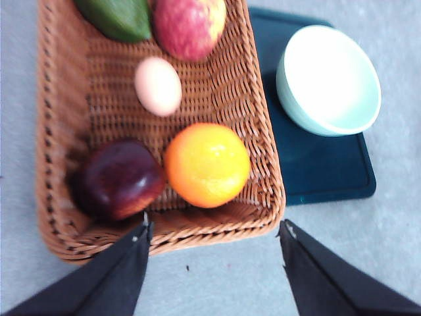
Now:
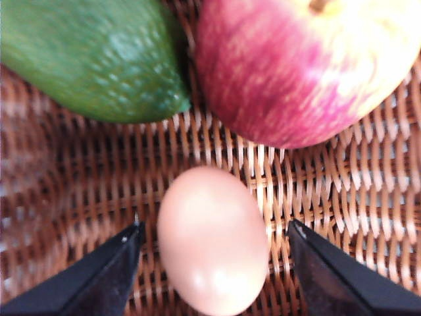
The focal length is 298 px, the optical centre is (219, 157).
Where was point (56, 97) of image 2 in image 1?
[107, 6]
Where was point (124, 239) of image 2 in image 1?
on the gripper
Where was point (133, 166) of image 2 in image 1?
[123, 58]
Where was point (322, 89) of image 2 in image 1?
[195, 6]
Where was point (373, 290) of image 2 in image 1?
on the gripper
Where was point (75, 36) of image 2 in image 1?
out of view
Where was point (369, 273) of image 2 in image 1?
on the gripper
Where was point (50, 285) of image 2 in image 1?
on the gripper
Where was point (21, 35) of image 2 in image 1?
out of view
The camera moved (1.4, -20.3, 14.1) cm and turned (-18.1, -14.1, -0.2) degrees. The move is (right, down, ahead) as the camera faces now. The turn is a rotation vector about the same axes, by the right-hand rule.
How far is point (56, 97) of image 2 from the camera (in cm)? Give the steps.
Same point in image 1: (107, 6)
Lens distortion: small
Corrected for the turn = (107, 6) rotated by (18.1, 14.1, 0.2) degrees = (169, -124)
Shift in y = -124 - 97 = -221 px
Pixels from centre = -124 - 157 = -281 px
Depth = (focal length · move down - pixels from centre · move ahead) / shift = (298 · (-20.3) - (-281) · 14.1) / (-221) = (-6049.4 - (-3962.1)) / (-221) = -2087.3 / (-221) = 9.4 cm
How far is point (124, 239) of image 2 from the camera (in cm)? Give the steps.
Same point in image 1: it moves with the camera, so can't triangulate
Estimated depth ≈ 10.7 cm
